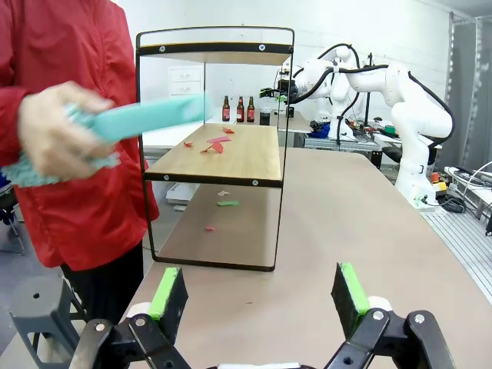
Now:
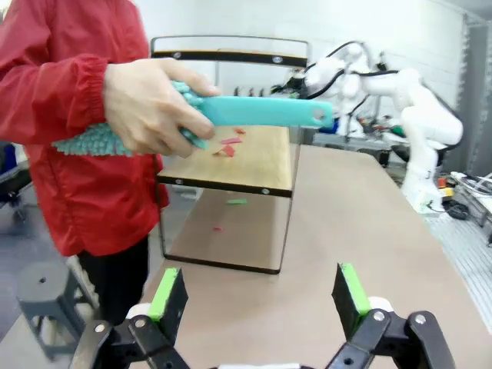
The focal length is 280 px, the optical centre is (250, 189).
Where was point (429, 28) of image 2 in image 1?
[415, 28]
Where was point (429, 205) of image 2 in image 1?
[424, 200]
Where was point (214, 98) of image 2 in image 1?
moved
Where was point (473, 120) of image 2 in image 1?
[463, 117]
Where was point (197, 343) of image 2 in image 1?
[191, 344]
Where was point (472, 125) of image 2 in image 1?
[462, 122]
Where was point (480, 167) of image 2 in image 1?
[473, 162]
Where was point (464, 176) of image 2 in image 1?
[457, 170]
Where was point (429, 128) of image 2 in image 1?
[419, 123]
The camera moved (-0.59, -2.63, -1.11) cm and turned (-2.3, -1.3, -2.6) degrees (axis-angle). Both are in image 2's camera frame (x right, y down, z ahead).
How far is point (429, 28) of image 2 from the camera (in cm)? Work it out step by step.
In image 1: (415, 28)
Lens distortion: too large to triangulate
Estimated depth ≈ 247.1 cm
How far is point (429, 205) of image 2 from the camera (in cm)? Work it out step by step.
In image 1: (424, 200)
Lens distortion: too large to triangulate
Estimated depth ≈ 95.3 cm
